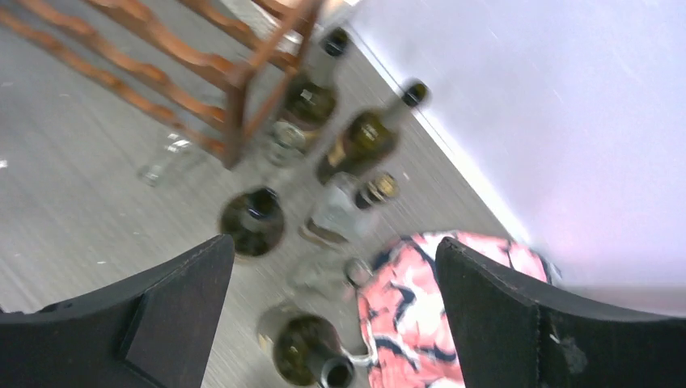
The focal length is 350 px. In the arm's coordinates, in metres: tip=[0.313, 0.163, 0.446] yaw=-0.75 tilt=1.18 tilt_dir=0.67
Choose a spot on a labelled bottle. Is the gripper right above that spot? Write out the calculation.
Labelled bottle: at (341, 220)
Spot straight below the gripper: (244, 284)
Error right in the image ≈ 0.089 m
Error up in the image ≈ 0.065 m
Image right, in the arm's axes = (cos(yaw), sin(yaw)) = (cos(-0.75), sin(-0.75)) = (0.732, -0.682)
Image up, in the arm's axes = (-sin(yaw), cos(yaw)) = (0.682, 0.732)
Move = error right * image right + error up * image up = 0.089 * (0.732, -0.682) + 0.065 * (0.682, 0.732) = (0.109, -0.013) m
New position = tip + move = (0.313, 0.163) + (0.109, -0.013) = (0.422, 0.150) m
Distance to move = sqrt(0.109^2 + (-0.013)^2) = 0.110 m
Lined up (within 0.02 m)? 0.110 >= 0.02, so no
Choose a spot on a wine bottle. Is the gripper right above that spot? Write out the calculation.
Wine bottle: at (365, 143)
Spot straight below the gripper: (244, 284)
Error right in the image ≈ 0.123 m
Error up in the image ≈ 0.168 m
Image right, in the arm's axes = (cos(yaw), sin(yaw)) = (cos(-0.75), sin(-0.75)) = (0.732, -0.682)
Image up, in the arm's axes = (-sin(yaw), cos(yaw)) = (0.682, 0.732)
Move = error right * image right + error up * image up = 0.123 * (0.732, -0.682) + 0.168 * (0.682, 0.732) = (0.205, 0.039) m
New position = tip + move = (0.313, 0.163) + (0.205, 0.039) = (0.518, 0.202) m
Distance to move = sqrt(0.205^2 + 0.039^2) = 0.209 m
Lined up (within 0.02 m)? 0.209 >= 0.02, so no
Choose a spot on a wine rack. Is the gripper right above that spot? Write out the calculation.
Wine rack: at (227, 74)
Spot straight below the gripper: (244, 284)
Error right in the image ≈ -0.050 m
Error up in the image ≈ 0.183 m
Image right, in the arm's axes = (cos(yaw), sin(yaw)) = (cos(-0.75), sin(-0.75)) = (0.732, -0.682)
Image up, in the arm's axes = (-sin(yaw), cos(yaw)) = (0.682, 0.732)
Move = error right * image right + error up * image up = -0.050 * (0.732, -0.682) + 0.183 * (0.682, 0.732) = (0.088, 0.168) m
New position = tip + move = (0.313, 0.163) + (0.088, 0.168) = (0.401, 0.331) m
Distance to move = sqrt(0.088^2 + 0.168^2) = 0.190 m
Lined up (within 0.02 m)? 0.190 >= 0.02, so no
